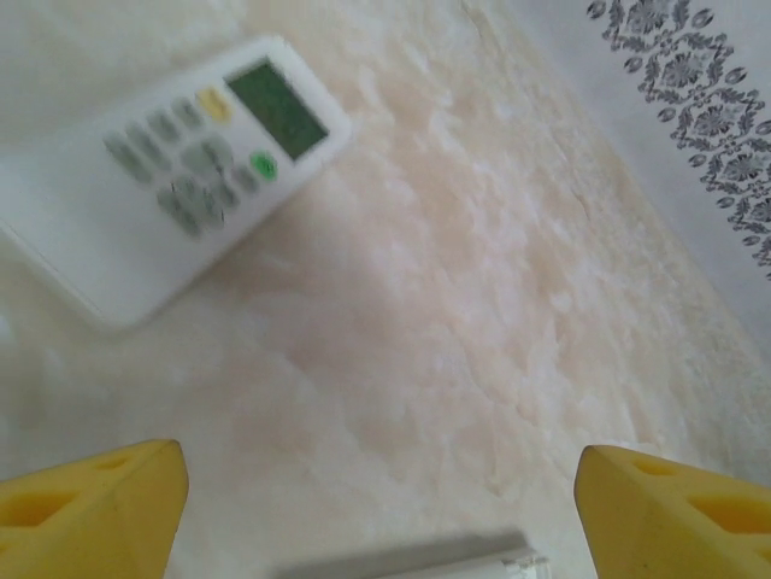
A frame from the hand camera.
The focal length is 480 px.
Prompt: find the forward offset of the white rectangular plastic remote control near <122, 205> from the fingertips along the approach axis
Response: 6.2 centimetres.

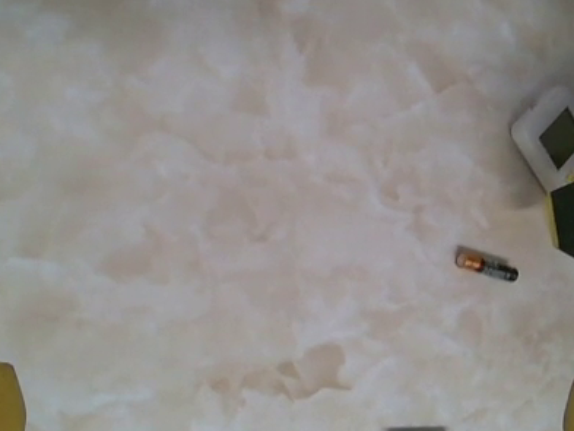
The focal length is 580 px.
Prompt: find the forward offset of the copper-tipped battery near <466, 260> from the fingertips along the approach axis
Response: 22.3 centimetres.

